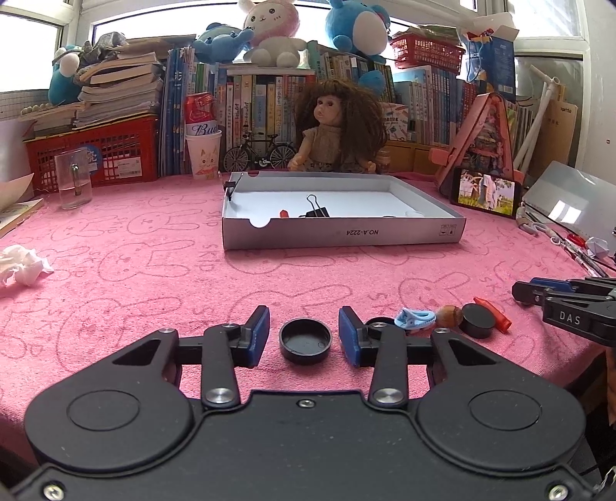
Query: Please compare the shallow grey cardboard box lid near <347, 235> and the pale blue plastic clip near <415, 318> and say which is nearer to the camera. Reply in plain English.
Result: In this photo, of the shallow grey cardboard box lid near <347, 235> and the pale blue plastic clip near <415, 318>, the one closer to the camera is the pale blue plastic clip.
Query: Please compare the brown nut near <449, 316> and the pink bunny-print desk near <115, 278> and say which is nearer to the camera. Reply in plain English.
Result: In this photo, of the brown nut near <449, 316> and the pink bunny-print desk near <115, 278>, the one closer to the camera is the brown nut.
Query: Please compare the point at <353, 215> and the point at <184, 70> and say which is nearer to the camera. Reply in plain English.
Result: In this photo, of the point at <353, 215> and the point at <184, 70>, the one closer to the camera is the point at <353, 215>.
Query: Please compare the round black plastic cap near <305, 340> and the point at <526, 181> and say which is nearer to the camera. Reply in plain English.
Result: In this photo, of the round black plastic cap near <305, 340> and the point at <526, 181>, the one closer to the camera is the round black plastic cap near <305, 340>.
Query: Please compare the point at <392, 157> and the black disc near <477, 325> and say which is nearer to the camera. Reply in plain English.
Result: In this photo, of the point at <392, 157> and the black disc near <477, 325>, the one closer to the camera is the black disc near <477, 325>.
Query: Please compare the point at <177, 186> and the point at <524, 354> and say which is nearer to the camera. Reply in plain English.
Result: In this photo, of the point at <177, 186> and the point at <524, 354>, the one closer to the camera is the point at <524, 354>.
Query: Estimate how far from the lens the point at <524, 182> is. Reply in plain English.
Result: The estimated depth of the point at <524, 182> from the camera is 0.717 m.
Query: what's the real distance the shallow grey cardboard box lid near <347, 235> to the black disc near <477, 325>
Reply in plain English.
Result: The straight-line distance between the shallow grey cardboard box lid near <347, 235> and the black disc near <477, 325> is 0.166 m.
